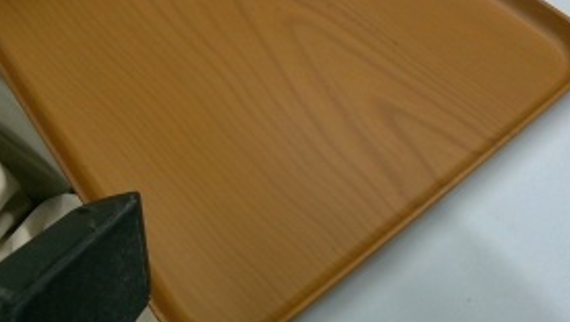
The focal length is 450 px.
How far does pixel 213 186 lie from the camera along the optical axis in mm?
215

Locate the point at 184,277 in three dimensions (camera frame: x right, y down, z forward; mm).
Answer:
(-42, 50, 193)

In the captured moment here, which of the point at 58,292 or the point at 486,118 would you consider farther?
the point at 486,118

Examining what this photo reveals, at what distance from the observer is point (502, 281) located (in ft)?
0.600

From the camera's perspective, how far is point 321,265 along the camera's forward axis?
191 mm

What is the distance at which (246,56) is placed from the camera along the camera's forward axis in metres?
0.257

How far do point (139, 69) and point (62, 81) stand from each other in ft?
0.134

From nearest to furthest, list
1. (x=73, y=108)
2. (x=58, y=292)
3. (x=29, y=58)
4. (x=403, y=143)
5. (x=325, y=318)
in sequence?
(x=58, y=292) < (x=325, y=318) < (x=403, y=143) < (x=73, y=108) < (x=29, y=58)

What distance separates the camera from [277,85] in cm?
24.4

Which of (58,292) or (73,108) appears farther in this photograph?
(73,108)

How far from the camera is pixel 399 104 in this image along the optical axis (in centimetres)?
23.3

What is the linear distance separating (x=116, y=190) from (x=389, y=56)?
0.521 feet

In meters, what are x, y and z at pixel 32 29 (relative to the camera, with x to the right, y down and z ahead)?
(-0.147, -0.077, 0.280)

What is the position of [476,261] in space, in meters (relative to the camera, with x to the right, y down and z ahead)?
(0.084, 0.044, 0.189)

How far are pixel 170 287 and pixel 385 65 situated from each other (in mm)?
159

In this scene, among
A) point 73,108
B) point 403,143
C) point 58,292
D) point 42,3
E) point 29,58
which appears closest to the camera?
point 58,292

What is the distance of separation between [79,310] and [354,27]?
231 mm

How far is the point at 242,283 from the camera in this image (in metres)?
0.189

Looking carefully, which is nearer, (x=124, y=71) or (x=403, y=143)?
(x=403, y=143)

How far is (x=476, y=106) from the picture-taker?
230mm

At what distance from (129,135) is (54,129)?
1.53 inches

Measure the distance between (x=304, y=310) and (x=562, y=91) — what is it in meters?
0.176

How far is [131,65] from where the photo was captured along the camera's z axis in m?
0.259
